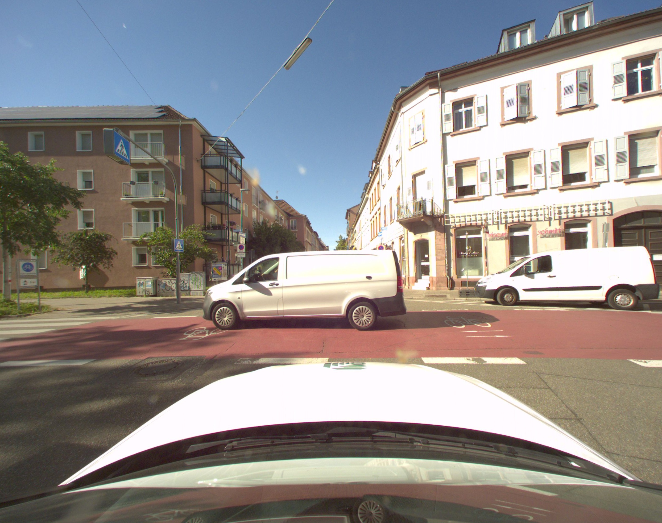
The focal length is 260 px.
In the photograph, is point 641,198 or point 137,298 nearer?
point 641,198

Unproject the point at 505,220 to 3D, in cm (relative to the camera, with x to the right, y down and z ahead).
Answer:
(926, -212, 1324)

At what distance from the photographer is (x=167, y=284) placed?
15.4 m

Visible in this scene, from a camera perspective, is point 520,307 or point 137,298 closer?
point 520,307

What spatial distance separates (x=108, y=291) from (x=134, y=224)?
507 centimetres

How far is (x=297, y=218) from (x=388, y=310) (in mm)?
50824

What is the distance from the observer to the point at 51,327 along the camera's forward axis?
301 inches

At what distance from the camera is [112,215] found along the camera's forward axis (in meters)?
19.3

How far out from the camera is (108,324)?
770 centimetres

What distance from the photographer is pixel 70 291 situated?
19460 millimetres

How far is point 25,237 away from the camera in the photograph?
11257mm

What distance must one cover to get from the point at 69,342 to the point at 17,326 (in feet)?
14.7

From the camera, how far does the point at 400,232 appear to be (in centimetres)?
1780

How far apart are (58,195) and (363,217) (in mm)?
35943

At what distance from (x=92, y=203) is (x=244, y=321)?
20.5 metres

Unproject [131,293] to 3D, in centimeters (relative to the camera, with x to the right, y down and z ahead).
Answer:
(-1229, 198, 1651)

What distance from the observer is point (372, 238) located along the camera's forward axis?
3423 cm

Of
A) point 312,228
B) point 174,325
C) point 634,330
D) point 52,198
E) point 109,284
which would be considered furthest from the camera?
point 312,228

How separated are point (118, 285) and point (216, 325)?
678 inches

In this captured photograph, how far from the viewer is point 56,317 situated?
9924 millimetres

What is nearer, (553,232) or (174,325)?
(174,325)

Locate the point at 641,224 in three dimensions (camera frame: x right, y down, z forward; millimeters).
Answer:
(14164, -1639, 11157)

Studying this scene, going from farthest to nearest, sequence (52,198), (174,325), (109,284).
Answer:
(109,284) → (52,198) → (174,325)
